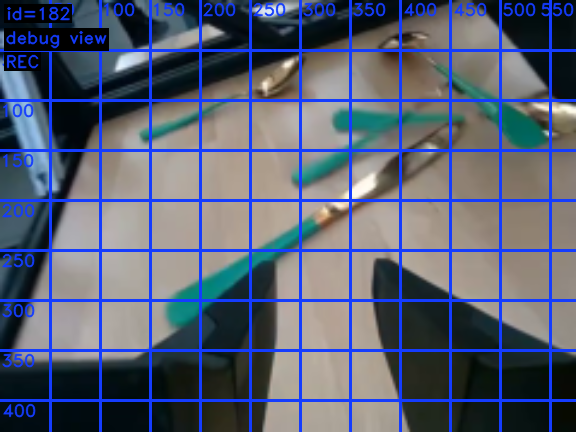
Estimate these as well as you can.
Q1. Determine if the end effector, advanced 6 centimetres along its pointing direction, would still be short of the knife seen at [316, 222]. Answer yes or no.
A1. Yes

